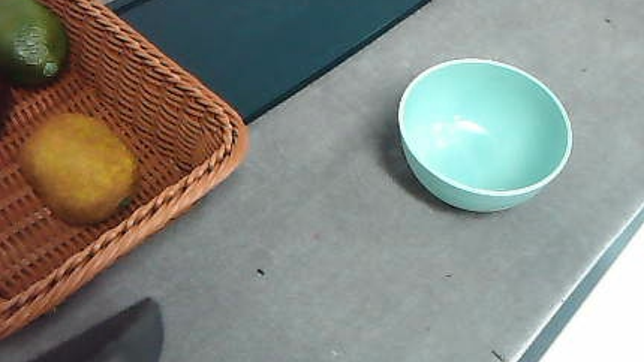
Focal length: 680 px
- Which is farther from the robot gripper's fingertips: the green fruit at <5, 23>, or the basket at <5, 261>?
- The green fruit.
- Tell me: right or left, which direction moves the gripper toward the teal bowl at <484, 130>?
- Right.
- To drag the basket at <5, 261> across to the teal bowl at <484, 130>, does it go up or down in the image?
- Up.
